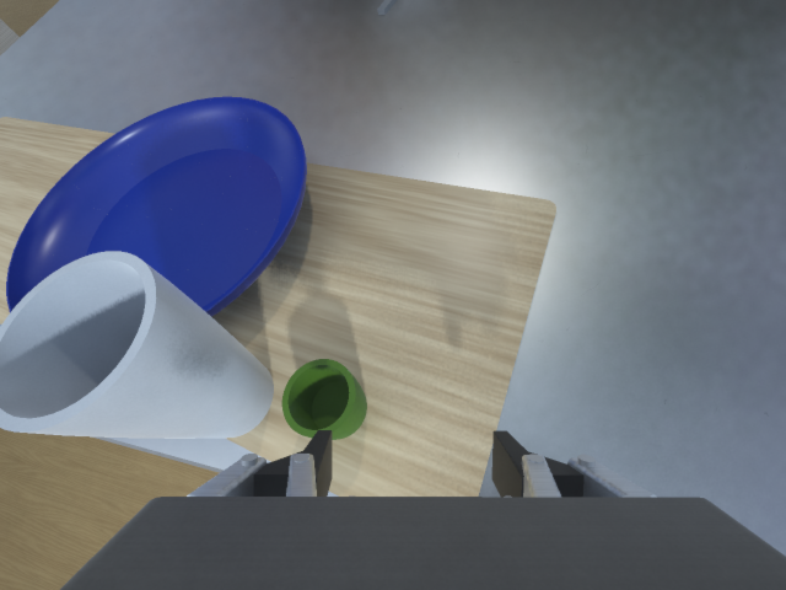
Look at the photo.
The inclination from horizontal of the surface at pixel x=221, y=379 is 84 deg.
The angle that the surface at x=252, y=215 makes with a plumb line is 90 deg.
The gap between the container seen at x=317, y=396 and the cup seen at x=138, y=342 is 0.018 m.
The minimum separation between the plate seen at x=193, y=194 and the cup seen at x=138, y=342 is 0.013 m.
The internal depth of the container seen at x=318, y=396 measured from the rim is 0.024 m.
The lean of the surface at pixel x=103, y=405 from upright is 3 deg.
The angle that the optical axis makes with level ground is 60 deg.
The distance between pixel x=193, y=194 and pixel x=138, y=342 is 0.223 m.
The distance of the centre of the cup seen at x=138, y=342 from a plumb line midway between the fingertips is 0.115 m.
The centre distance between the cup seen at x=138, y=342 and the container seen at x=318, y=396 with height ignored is 0.062 m.
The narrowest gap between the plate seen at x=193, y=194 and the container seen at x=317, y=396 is 0.065 m.
